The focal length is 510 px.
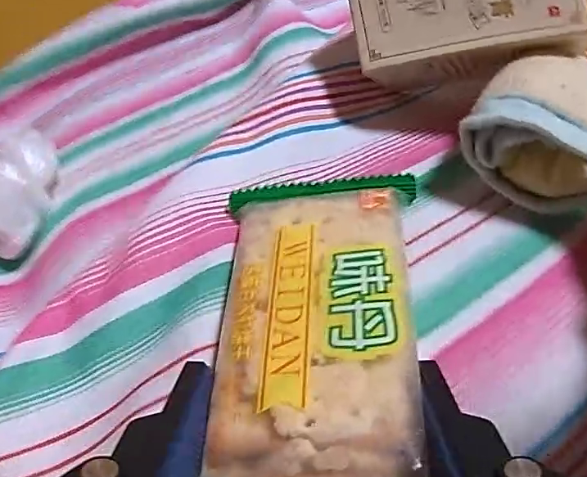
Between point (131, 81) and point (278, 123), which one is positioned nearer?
point (278, 123)

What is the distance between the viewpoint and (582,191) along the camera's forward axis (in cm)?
14.4

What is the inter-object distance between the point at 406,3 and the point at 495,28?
37 mm

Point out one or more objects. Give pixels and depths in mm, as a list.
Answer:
- beige box (467, 6): 170 mm
- rolled cream towel (549, 137): 139 mm
- green-edged cracker packet (312, 326): 121 mm
- crumpled white plastic wad (17, 191): 185 mm

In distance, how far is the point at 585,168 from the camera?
138mm

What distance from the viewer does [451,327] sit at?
13.5 centimetres

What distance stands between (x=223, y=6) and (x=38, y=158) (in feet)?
0.622

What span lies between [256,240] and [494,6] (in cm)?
12.5

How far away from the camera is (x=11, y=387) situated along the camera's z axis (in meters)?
0.128

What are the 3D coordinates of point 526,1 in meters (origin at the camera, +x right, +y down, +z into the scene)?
(0.087, -0.089, 0.159)

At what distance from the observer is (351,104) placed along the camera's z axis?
218 mm

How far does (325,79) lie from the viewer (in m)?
0.220

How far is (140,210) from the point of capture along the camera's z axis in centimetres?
16.8

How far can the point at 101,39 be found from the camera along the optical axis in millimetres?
306

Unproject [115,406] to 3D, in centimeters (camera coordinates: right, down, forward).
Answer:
(-4.9, 4.6, 12.7)

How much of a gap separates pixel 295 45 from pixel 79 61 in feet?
0.506

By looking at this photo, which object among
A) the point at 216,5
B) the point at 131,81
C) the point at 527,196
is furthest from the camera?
the point at 216,5

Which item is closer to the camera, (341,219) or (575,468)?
(575,468)
